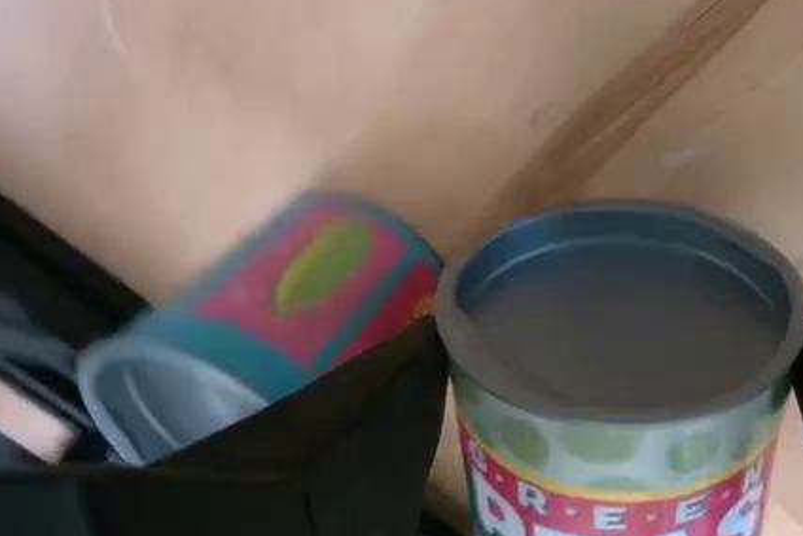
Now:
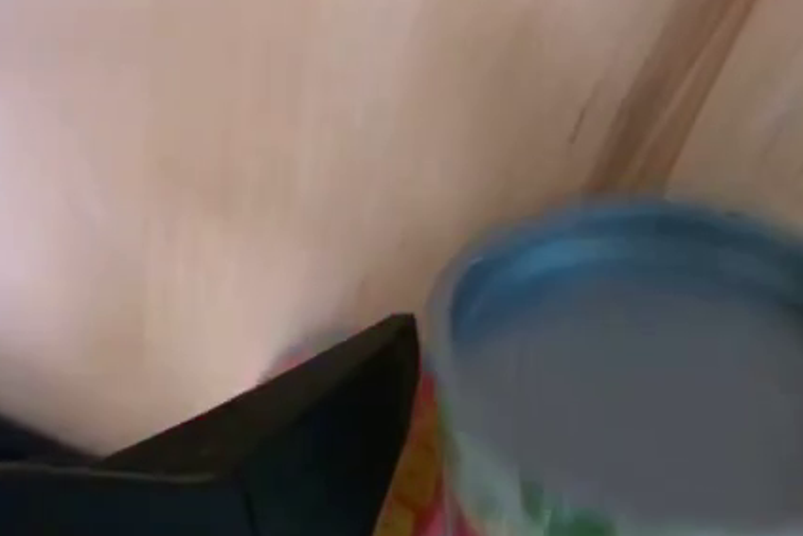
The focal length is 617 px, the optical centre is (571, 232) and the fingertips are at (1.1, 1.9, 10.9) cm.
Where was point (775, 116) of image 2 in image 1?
[682, 163]
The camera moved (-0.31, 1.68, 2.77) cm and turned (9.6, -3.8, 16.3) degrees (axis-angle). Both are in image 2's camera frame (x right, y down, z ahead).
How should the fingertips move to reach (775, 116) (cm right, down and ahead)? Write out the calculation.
Same point in image 1: (682, 163)
Lens distortion: small
Corrected for the turn = (682, 163) rotated by (-9.6, 3.8, -16.3) degrees = (714, 231)
Shift in y = 231 − 116 = 115 px
Pixels from centre = 231 − 232 = -1 px
Depth = (focal length × move down − pixels from centre × move ahead) ÷ shift = (617 × 1.68 − (-1) × 2.77) ÷ 115 = (1036.56 − (-2.77)) ÷ 115 = 1039.33 ÷ 115 = 9.0 cm
Right of the camera = (x − centre x) × depth ÷ focal length = (775 − 571) × 9.0 ÷ 617 = 3.0 cm
Down from the camera = (y − centre y) × depth ÷ focal length = (116 − 232) × 9.0 ÷ 617 = -1.7 cm
From the fingertips = (right, down, depth) − fingertips = (3.0, -1.7, 9.0) − (1.1, 1.9, 10.9) = (1.9, -3.6, -1.9) cm
If I closed now, would that point be between the fingertips? no
